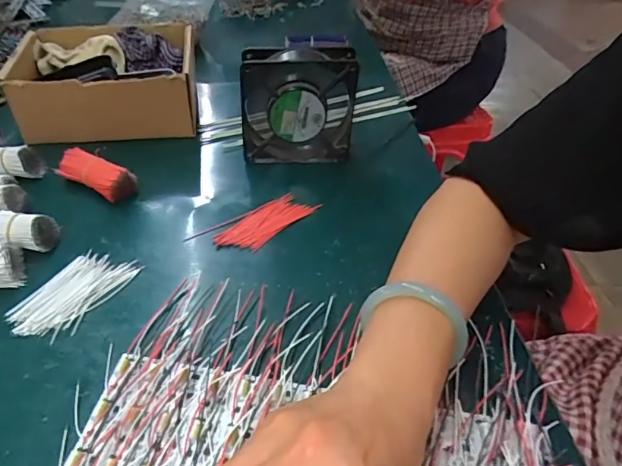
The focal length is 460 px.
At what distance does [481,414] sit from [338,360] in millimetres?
96

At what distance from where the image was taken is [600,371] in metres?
0.405

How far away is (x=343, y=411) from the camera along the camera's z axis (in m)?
0.237

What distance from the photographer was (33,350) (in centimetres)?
32.6

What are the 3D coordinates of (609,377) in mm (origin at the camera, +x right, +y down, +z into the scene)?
(230, 114, 395)

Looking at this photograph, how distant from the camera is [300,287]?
392 mm

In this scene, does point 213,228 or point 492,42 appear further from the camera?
point 492,42

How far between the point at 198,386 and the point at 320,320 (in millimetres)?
109

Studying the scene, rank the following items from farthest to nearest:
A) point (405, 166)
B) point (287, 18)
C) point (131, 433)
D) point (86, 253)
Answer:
point (287, 18)
point (405, 166)
point (86, 253)
point (131, 433)

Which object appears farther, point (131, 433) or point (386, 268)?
point (386, 268)

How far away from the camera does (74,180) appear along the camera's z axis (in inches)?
18.87

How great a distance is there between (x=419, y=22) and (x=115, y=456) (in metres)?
0.964

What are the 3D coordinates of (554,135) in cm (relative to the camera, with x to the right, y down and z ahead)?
(16.6, -6.7, 34.9)

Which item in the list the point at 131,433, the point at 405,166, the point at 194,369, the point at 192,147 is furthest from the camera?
the point at 192,147

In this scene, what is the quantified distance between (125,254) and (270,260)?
13.4cm

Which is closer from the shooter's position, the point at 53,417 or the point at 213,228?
the point at 53,417

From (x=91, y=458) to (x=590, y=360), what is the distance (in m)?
0.414

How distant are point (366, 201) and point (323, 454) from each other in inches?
12.32

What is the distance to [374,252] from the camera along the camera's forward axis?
17.17 inches

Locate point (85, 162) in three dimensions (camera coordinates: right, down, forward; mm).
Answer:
(-241, -76, 470)

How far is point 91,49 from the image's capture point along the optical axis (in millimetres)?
609

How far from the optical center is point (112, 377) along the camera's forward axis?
311 mm

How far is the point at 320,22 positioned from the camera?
3.497 ft
